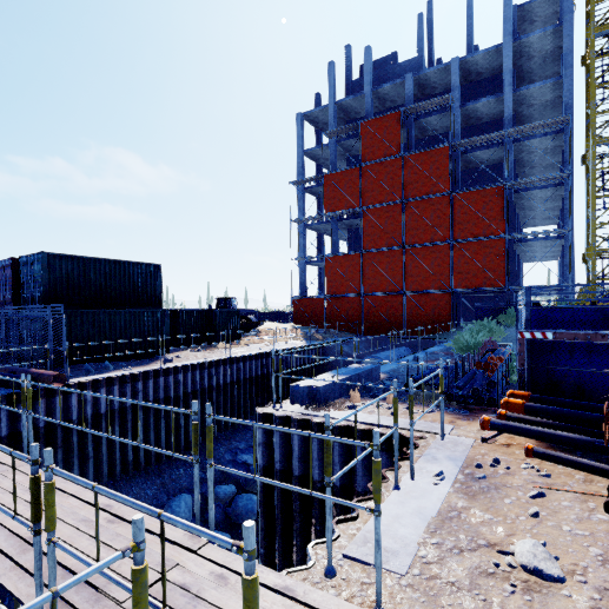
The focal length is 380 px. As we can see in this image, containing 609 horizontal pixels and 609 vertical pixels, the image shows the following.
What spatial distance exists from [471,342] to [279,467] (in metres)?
14.6

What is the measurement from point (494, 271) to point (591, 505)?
28.1m

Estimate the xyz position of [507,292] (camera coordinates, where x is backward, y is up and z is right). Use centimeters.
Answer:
(-2883, 85, 1553)

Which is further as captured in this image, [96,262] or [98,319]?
[96,262]

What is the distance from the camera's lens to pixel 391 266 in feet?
111

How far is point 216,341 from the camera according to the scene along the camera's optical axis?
2593 centimetres

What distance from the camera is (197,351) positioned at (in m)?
21.9

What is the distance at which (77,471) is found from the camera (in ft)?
42.3

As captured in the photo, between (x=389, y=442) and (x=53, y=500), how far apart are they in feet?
18.8

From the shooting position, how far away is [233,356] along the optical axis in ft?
66.0

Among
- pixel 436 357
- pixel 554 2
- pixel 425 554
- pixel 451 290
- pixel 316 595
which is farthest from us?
pixel 554 2

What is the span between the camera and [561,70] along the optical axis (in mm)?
32541

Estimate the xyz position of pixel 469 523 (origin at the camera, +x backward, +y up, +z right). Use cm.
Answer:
(-393, -235, 176)

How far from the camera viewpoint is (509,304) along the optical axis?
2862 centimetres

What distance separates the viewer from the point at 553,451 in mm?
5439

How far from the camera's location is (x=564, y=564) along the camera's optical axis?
10.6 feet

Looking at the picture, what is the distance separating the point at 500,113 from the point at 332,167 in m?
15.6

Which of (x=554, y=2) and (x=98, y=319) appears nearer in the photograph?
(x=98, y=319)

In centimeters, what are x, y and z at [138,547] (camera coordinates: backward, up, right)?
(-166, -109, -75)

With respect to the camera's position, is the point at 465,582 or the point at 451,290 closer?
the point at 465,582

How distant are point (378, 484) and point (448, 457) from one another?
3.57 metres

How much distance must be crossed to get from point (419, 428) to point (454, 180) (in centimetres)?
3069

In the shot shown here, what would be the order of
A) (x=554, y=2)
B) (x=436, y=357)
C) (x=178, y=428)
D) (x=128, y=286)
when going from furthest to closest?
1. (x=554, y=2)
2. (x=128, y=286)
3. (x=436, y=357)
4. (x=178, y=428)
